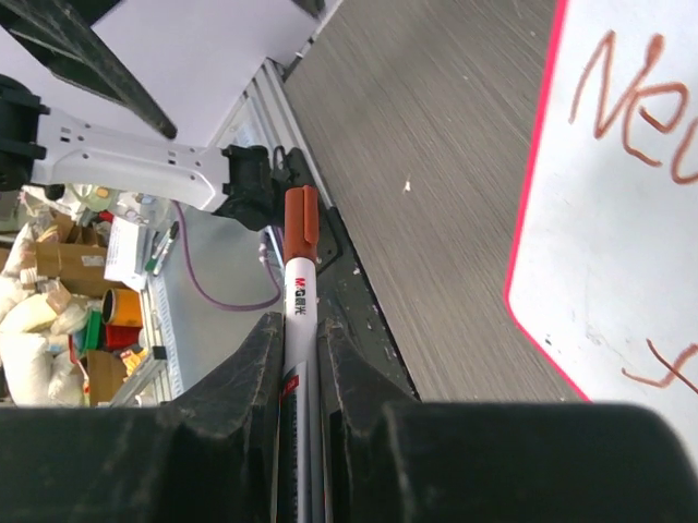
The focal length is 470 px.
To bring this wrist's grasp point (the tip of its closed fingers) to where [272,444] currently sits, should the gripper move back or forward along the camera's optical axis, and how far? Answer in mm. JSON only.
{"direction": "back", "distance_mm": 57}

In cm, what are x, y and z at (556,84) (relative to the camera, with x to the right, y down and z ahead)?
(10.8, -9.3, 25.6)

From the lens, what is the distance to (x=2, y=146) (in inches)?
15.15

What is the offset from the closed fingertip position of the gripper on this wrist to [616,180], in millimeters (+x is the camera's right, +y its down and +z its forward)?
(149, -61, 100)

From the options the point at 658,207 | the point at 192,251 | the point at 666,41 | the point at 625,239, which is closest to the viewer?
the point at 666,41

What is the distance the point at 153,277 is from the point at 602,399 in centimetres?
89.9

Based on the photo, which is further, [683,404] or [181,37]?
[181,37]

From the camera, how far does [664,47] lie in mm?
198

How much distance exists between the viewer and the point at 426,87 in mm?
546

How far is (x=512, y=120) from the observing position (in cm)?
46.5

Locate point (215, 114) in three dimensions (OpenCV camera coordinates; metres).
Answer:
(-0.246, -0.269, 0.853)

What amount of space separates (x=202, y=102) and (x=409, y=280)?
1.763 feet

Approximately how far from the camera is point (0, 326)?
2.77 m

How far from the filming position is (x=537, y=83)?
0.45m

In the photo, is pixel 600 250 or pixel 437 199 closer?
pixel 600 250

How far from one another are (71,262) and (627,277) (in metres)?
3.15

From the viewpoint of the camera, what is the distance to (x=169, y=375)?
88.5 centimetres

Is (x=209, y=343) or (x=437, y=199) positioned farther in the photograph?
(x=209, y=343)

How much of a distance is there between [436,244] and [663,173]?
287 mm

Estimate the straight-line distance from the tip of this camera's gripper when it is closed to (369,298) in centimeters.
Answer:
41.3

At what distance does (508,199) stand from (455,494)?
45.4 cm

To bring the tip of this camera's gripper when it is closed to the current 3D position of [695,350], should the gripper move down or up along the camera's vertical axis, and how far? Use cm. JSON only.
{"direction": "down", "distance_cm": 2.5}

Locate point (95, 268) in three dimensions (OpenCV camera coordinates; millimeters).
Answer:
(-1605, 45, 2859)

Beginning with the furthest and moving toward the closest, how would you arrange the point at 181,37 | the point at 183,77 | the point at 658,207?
1. the point at 183,77
2. the point at 181,37
3. the point at 658,207

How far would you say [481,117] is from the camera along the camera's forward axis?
0.49m

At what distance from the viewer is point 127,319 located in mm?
2743

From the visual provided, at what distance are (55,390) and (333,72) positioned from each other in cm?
287.1
